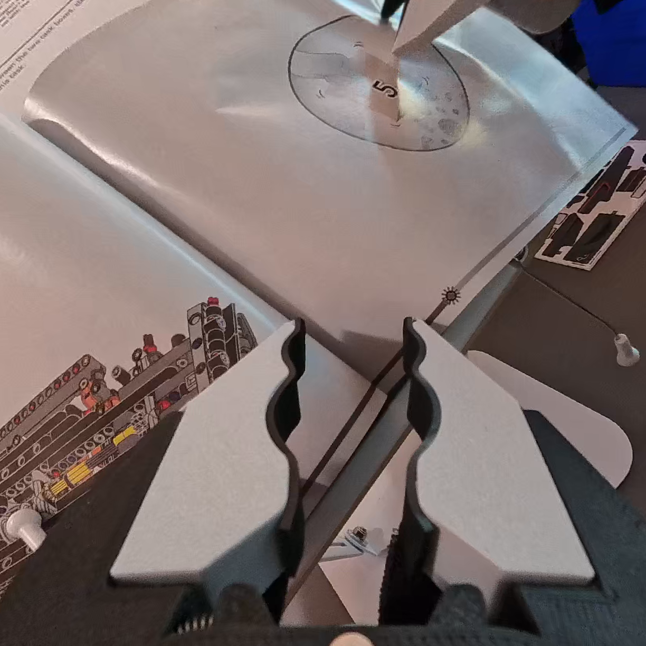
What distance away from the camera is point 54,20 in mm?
231

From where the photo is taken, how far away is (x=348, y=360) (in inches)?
6.31

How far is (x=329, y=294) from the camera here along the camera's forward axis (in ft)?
0.54

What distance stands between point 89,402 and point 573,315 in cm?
34.2

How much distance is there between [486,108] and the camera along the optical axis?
0.653ft

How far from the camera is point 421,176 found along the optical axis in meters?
0.18

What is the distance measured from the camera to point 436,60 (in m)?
0.21

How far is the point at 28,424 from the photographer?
6.27 inches

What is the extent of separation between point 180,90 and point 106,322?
102 mm

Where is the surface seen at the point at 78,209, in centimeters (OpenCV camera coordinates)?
(-8.4, -3.7, 16.1)

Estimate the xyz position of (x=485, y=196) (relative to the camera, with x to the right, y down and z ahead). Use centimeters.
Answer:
(6.7, -4.9, 17.5)

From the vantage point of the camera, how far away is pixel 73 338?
0.510 ft

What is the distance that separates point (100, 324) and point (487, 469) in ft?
0.44

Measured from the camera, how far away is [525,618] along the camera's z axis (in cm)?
5.1

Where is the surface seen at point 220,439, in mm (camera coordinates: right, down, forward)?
(-20, 24, 85)
